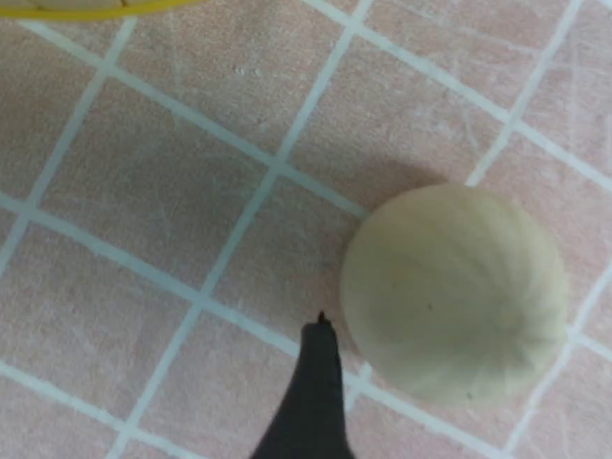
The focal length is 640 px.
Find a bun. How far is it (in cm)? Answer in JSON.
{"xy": [451, 290], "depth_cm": 14.0}
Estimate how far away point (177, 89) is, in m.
0.160
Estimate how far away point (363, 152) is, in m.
0.165
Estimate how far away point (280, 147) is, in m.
0.164
